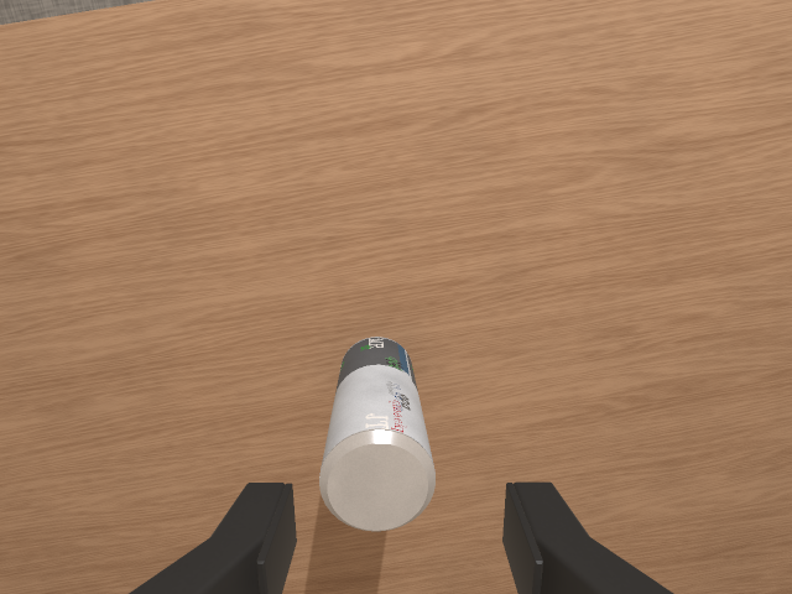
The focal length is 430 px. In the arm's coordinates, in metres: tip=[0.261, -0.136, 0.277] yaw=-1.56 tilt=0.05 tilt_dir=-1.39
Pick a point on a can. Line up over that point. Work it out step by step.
Can: pixel (376, 441)
Where the gripper would land: (382, 296)
Error right in the image ≈ -0.005 m
Error up in the image ≈ -0.032 m
Image right, in the arm's axes = (cos(yaw), sin(yaw)) = (cos(-1.56), sin(-1.56)) = (0.011, -1.000)
Image up, in the arm's axes = (-sin(yaw), cos(yaw)) = (1.000, 0.011)
Move = error right × image right + error up × image up = -0.005 × (0.011, -1.000) + (-0.032) × (1.000, 0.011) = (-0.032, 0.005) m
Target = tip + move = (0.261, -0.136) + (-0.032, 0.005) = (0.229, -0.131) m
Distance to move = √((-0.032)² + 0.005²) = 0.032 m
Already lined up (within 0.02 m)? 0.032 ≥ 0.02, so no
